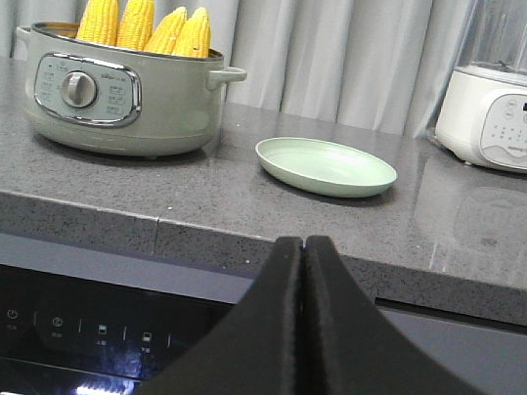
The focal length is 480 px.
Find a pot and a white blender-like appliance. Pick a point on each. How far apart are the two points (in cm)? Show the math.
Pot: pixel (96, 98), depth ≈ 53.9 cm
White blender-like appliance: pixel (503, 117), depth ≈ 86.2 cm
Offset in the image plane ≈ 58.2 cm
Depth offset = 86.2 − 53.9 = 32.3 cm
Distance = √(offset in the image plane² + depth offset²) = √(58.2² + 32.3²) = 66.6 cm
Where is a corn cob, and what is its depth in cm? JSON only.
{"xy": [98, 24], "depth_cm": 67.0}
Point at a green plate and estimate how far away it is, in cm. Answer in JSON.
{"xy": [318, 166], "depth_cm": 70.4}
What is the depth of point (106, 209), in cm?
46.3
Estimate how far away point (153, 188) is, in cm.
53.4
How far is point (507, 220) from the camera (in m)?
0.660
